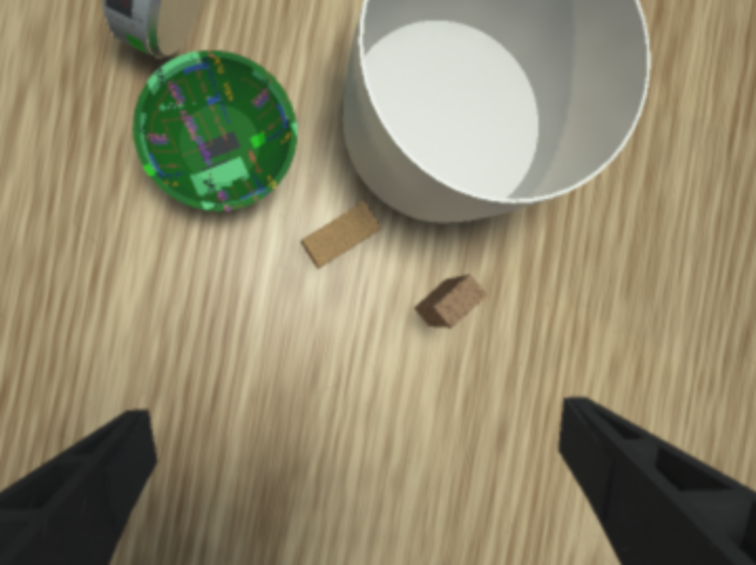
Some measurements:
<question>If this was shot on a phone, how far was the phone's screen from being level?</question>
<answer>12°</answer>
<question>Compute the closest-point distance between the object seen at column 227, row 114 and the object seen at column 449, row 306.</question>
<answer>12.8cm</answer>
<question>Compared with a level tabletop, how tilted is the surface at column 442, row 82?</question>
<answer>0°</answer>
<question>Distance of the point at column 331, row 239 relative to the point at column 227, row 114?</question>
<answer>11.3cm</answer>
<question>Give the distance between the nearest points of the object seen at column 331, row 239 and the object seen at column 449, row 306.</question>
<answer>5.9cm</answer>
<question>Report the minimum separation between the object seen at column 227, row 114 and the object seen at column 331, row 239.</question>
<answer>4.0cm</answer>
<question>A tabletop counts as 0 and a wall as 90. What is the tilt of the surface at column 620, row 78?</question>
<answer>89°</answer>
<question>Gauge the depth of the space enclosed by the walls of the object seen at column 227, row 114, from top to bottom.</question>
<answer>2.8cm</answer>
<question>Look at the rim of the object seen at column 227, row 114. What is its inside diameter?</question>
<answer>9.5cm</answer>
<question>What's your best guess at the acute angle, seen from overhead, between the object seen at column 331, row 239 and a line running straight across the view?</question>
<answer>33°</answer>
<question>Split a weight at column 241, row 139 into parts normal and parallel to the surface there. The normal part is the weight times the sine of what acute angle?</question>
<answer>90°</answer>
